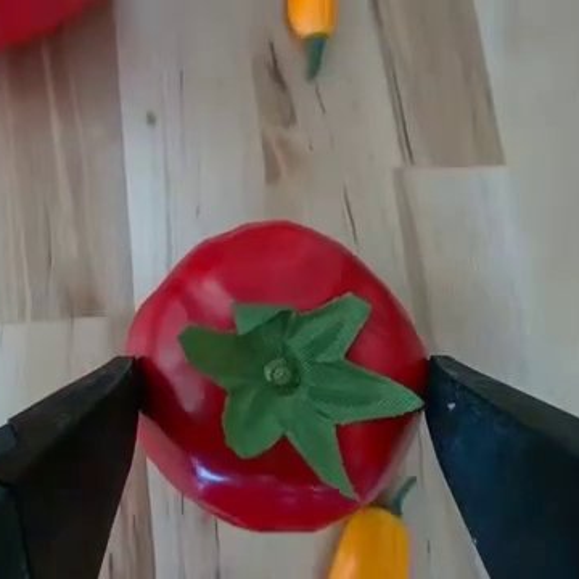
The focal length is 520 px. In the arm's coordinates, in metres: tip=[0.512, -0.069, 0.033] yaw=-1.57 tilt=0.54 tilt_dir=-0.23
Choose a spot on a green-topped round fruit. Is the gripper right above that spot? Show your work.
Green-topped round fruit: pixel (277, 378)
Going straight down, the gripper lands at: (288, 384)
Offset right in the picture ~ -0.005 m
Offset up in the picture ~ 0.001 m
Picture right, in the arm's axes = (cos(yaw), sin(yaw)) = (cos(-1.57), sin(-1.57)) = (0.001, -1.000)
Picture up, in the arm's axes = (-sin(yaw), cos(yaw)) = (1.000, 0.001)
Move = offset right * picture right + offset up * picture up = -0.005 * (0.001, -1.000) + 0.001 * (1.000, 0.001) = (0.001, 0.005) m
Target = tip + move = (0.512, -0.069) + (0.001, 0.005) = (0.513, -0.064) m
Length of the move = sqrt(0.001**2 + 0.005**2) = 0.005 m
Lined up (within 0.02 m)? 0.005 < 0.02, so yes
